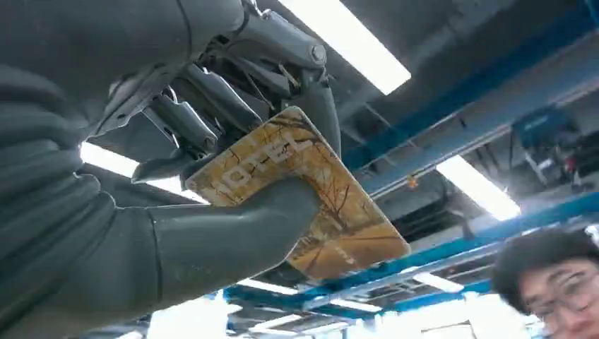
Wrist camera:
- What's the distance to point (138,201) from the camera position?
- ~2.81 m
